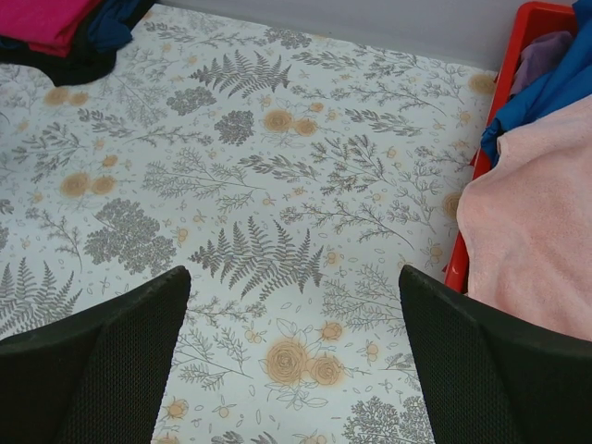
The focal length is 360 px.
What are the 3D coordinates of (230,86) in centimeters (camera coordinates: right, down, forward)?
(-9.8, -20.7, 53.8)

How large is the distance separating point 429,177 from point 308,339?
0.244 meters

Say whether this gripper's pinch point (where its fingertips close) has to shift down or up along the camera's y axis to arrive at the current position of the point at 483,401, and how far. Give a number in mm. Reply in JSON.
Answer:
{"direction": "down", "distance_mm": 20}

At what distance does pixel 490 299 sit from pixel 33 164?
589 millimetres

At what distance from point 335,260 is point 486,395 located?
33.1 cm

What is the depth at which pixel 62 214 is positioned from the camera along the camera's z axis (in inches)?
18.41

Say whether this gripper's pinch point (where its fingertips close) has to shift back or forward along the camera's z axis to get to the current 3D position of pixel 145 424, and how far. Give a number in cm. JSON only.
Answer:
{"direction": "back", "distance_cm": 4.3}

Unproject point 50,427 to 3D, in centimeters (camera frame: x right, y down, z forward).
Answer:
(-4.6, 3.8, 6.8)

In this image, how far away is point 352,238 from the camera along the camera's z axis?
421 mm

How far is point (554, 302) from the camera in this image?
30.4 centimetres

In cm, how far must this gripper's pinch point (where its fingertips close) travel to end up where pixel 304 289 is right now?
25.6

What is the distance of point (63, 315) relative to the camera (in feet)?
1.343

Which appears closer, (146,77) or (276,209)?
(276,209)

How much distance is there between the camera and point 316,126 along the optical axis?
19.46 inches

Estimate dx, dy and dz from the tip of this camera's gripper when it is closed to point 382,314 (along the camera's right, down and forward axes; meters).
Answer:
(0.092, 0.073, 0.233)

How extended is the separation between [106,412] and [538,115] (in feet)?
1.416

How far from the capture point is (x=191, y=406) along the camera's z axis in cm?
35.9

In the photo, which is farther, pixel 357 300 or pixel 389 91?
pixel 389 91

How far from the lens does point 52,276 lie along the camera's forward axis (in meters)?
0.431

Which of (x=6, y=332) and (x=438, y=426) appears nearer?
(x=438, y=426)

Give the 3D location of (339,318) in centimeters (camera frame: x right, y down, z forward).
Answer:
(4.6, 9.8, 38.4)

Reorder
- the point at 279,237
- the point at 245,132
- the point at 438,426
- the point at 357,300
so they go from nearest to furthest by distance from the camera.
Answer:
the point at 438,426
the point at 357,300
the point at 279,237
the point at 245,132

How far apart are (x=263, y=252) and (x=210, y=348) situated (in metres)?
0.118

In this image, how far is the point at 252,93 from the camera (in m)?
0.529

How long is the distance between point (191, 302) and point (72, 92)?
1.336ft

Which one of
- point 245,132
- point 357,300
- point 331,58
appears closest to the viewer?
point 357,300

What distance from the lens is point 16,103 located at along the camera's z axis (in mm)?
562
